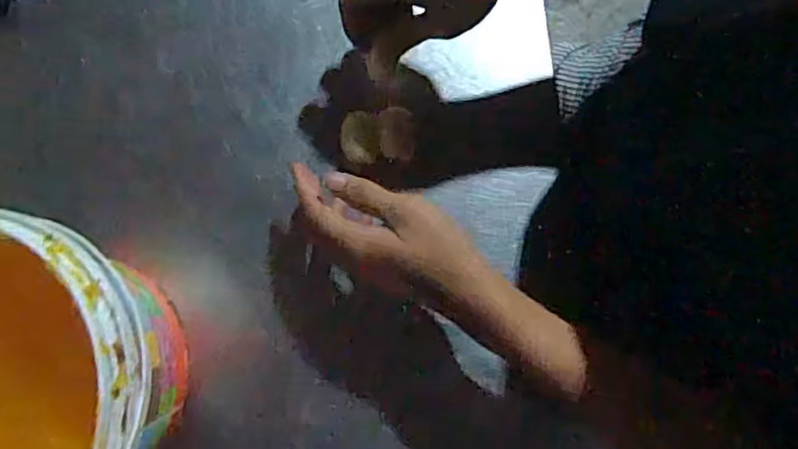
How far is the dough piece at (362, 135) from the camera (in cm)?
51.7
